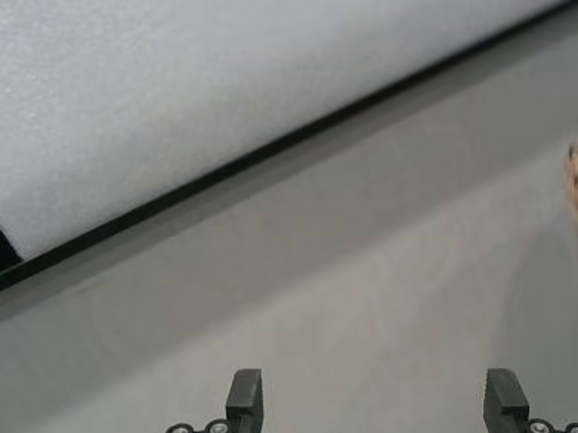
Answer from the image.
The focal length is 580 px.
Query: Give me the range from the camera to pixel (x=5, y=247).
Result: Around 19.0 inches.
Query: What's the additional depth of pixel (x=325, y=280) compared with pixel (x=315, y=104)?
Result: Around 2.9 inches.
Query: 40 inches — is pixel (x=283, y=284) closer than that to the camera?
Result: Yes.
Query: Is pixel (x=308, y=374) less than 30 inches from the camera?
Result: Yes.
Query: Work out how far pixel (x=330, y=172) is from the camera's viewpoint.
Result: Around 20.3 inches.
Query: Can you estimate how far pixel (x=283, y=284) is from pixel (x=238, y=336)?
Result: Around 2.6 inches.
